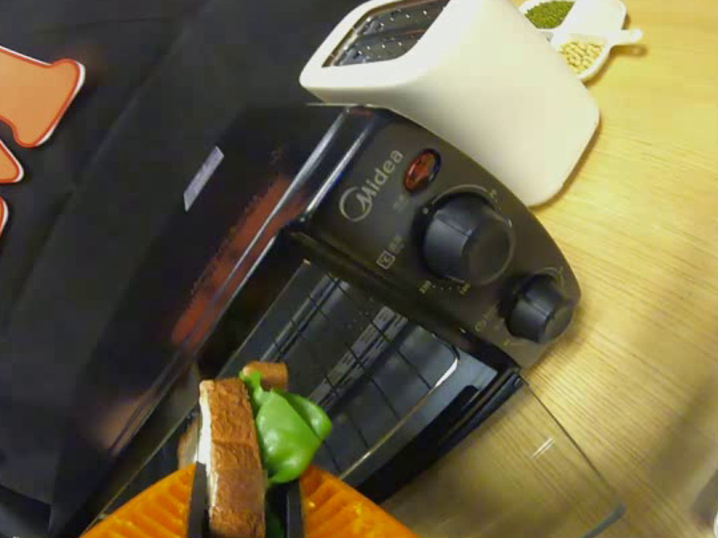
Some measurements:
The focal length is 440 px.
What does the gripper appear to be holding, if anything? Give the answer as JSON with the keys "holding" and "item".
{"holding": true, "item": "a sandwich-like item with brown-crusted bread and a green leafy piece"}
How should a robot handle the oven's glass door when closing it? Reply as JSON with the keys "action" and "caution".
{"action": "push the open door gently upward until it shuts", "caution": "avoid hitting the glass, and make sure nothing sticks out in the way"}
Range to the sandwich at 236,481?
9.8 cm
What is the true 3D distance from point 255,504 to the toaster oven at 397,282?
9.3 cm
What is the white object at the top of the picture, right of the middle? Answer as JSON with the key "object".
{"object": "toaster"}
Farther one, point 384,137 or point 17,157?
point 17,157
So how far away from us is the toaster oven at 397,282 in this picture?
15.2 cm
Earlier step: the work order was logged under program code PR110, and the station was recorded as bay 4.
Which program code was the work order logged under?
PR110
